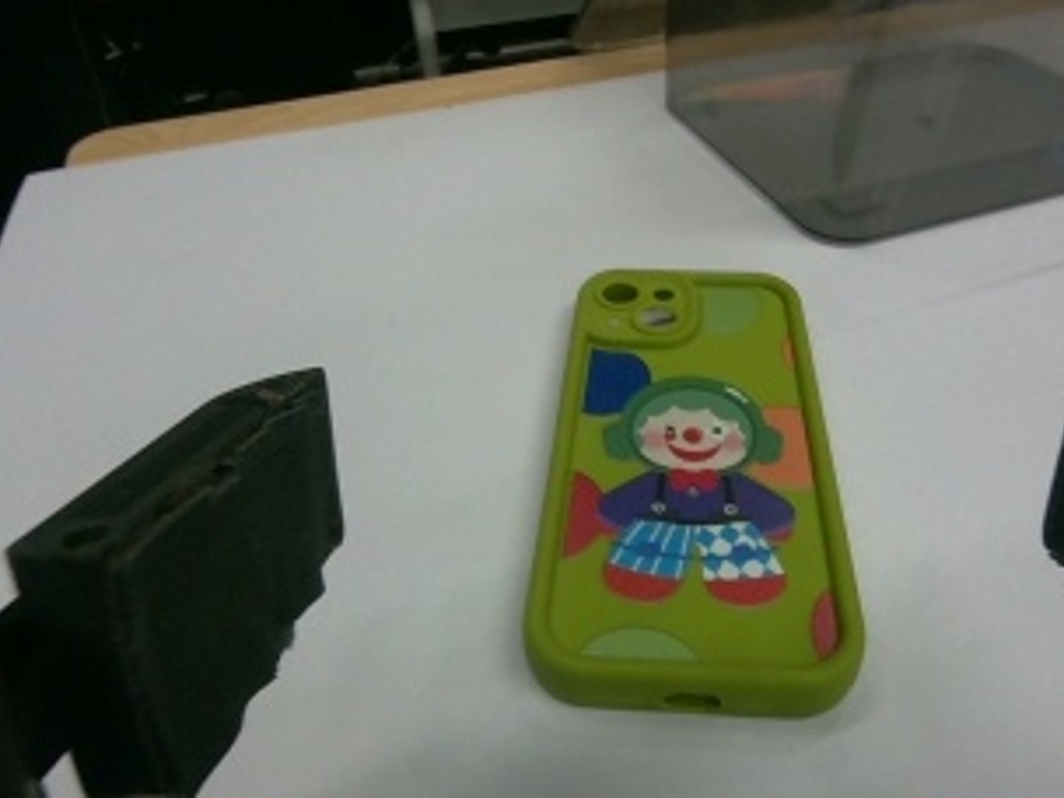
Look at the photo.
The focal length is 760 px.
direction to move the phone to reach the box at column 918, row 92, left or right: right
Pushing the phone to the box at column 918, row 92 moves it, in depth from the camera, farther
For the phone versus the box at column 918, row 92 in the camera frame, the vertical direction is down.
